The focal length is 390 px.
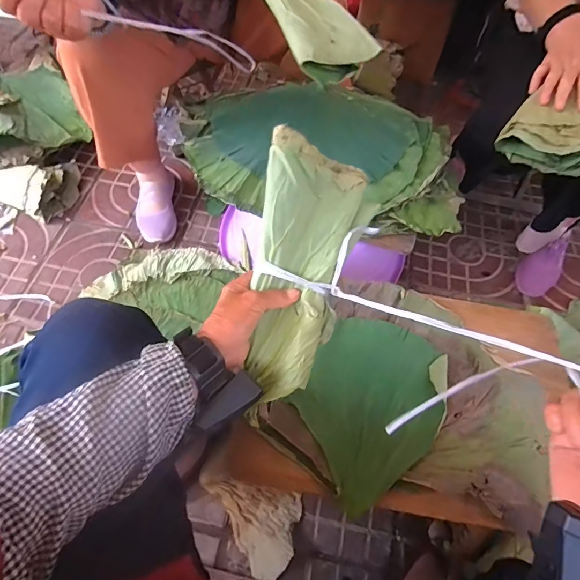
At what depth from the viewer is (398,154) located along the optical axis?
0.827 metres

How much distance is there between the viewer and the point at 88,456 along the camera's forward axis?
306 millimetres

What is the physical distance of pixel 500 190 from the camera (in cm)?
119.4

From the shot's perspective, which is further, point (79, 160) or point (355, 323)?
point (79, 160)

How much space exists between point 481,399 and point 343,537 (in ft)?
1.247

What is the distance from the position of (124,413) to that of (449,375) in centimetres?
46.5

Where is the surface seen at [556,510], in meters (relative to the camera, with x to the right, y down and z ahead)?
(0.178, 0.147, 0.260)

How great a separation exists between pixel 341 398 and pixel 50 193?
0.958m

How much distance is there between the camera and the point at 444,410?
54.9 cm

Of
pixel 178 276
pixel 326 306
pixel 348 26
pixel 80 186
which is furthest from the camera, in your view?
pixel 80 186

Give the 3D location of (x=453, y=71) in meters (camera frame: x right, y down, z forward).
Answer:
(0.603, -0.808, 1.441)

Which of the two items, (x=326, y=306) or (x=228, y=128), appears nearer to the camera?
(x=326, y=306)

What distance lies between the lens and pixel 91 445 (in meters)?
0.310

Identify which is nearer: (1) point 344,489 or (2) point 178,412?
(2) point 178,412

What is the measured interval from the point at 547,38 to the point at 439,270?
0.532 metres

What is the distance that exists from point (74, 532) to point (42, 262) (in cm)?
85.8

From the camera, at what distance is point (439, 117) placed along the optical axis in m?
1.534

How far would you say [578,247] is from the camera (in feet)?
3.683

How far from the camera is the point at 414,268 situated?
1.037 metres

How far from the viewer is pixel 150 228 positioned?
3.299ft

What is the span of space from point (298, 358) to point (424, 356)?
10.42 inches

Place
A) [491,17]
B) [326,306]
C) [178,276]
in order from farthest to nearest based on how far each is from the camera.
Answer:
[491,17] → [178,276] → [326,306]

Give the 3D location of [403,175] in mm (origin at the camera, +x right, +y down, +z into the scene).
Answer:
(236, -239, 811)
